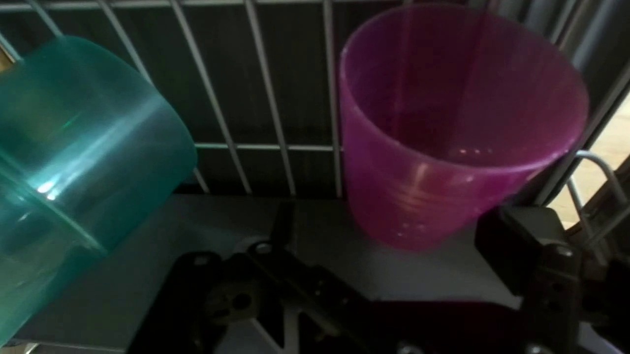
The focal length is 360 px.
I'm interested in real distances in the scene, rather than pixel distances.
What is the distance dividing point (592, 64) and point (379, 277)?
0.141 metres

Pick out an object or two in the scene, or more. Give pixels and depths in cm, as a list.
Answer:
- teal cup [84, 162]: 14.3 cm
- pink cup [423, 197]: 12.0 cm

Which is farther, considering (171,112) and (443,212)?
(171,112)

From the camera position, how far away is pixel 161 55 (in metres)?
0.178

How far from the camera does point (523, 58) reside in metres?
0.132

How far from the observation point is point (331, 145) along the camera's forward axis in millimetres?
208

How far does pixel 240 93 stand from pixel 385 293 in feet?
0.426

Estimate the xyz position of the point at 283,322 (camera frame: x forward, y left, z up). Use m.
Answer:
(0.102, 0.010, -0.040)

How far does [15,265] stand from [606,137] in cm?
26.2

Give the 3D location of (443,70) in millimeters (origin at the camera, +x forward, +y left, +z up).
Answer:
(154, -53, 46)

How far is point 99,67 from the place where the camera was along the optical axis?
0.155 m

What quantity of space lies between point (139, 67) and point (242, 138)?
0.064 metres

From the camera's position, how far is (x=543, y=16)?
0.482 feet

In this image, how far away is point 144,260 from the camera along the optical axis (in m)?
0.209

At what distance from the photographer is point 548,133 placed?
116mm

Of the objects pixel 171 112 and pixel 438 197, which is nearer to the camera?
pixel 438 197

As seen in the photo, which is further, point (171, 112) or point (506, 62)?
point (171, 112)

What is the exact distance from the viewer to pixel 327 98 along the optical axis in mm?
185
